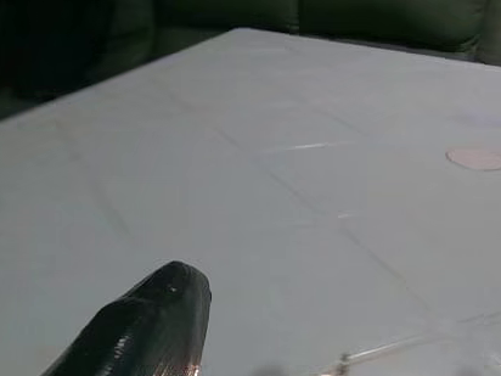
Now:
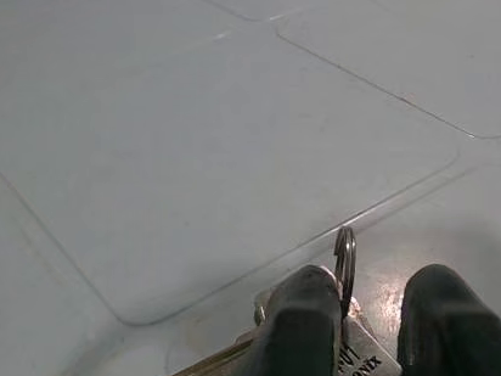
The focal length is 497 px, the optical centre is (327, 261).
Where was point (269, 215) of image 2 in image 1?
[304, 343]
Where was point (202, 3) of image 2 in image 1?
[291, 198]
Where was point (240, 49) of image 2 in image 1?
[308, 235]
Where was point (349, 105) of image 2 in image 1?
[369, 285]
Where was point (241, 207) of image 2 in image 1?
[289, 334]
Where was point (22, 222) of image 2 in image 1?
hidden
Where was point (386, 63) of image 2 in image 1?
[399, 262]
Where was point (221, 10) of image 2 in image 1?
[302, 206]
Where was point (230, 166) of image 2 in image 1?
[287, 308]
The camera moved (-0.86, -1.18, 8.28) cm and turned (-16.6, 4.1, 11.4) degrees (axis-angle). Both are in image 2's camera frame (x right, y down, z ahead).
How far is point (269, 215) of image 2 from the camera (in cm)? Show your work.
Same point in image 1: (304, 343)
Lens distortion: small
Without the rotation = (304, 343) rotated by (16.6, -4.1, -11.4) degrees = (271, 205)
Shift in y = 205 - 215 = -10 px
Pixels from centre = 205 - 261 = -56 px
Depth = (focal length * move down - pixels from centre * move ahead) / shift = (497 * (-1.18) - (-56) * 8.28) / (-10) = (-586.46 - (-463.68)) / (-10) = -122.78 / (-10) = 12.3 cm
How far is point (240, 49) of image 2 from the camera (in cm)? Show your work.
Same point in image 1: (308, 235)
Lens distortion: small
Without the rotation = (308, 235) rotated by (16.6, -4.1, -11.4) degrees = (250, 93)
Shift in y = 93 - 49 = 44 px
Pixels from centre = 93 - 261 = -168 px
Depth = (focal length * move down - pixels from centre * move ahead) / shift = (497 * (-1.18) - (-168) * 8.28) / 44 = (-586.46 - (-1391.04)) / 44 = 804.58 / 44 = 18.3 cm
